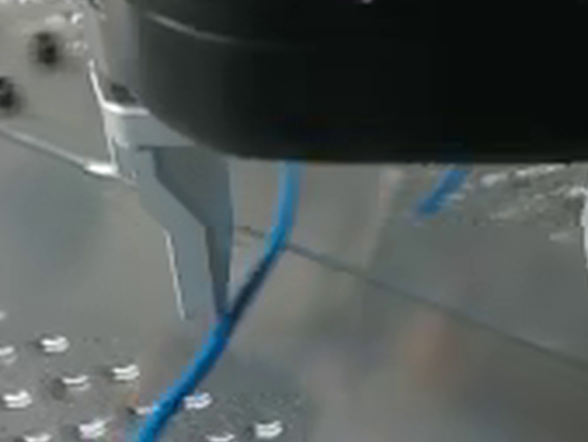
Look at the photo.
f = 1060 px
Input: Depth order question: does the point at [71, 408] come after the point at [78, 158] going away from the camera? Yes or no?
Output: No
Input: The point at [447, 262] or the point at [120, 367], farther from camera?
Output: The point at [447, 262]
Input: What's the extra depth of the point at [380, 280] beyond the point at [144, 377], in inches?
Output: 1.8 inches
Input: The point at [380, 280] from the point at [71, 408], distance, in inches?
Output: 4.1 inches
Input: Please estimate how far the point at [144, 377] lies from the point at [436, 318]. (in inches)
Output: 3.6 inches
Input: how far away is the point at [436, 318] from the camera in this shot
(in inches)
Output: 12.5 inches
Input: Next, the distance between the point at [78, 158] and the point at [447, 262]. (in inches)
Output: 4.8 inches
